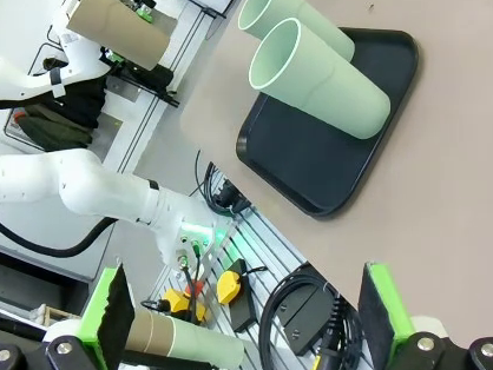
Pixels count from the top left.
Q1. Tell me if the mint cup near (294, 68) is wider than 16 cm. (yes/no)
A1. no

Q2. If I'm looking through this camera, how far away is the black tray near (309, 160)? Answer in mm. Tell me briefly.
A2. The depth of the black tray near (309, 160) is 594 mm.

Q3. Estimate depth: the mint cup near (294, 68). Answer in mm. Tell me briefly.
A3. The mint cup near (294, 68) is at a depth of 417 mm.

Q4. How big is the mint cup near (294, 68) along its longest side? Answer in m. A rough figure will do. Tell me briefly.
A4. Tip to tip, the mint cup near (294, 68) measures about 0.17 m.

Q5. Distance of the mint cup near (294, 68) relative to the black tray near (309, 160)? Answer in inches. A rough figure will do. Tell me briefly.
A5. Between the black tray near (309, 160) and the mint cup near (294, 68), the distance is 8 in.

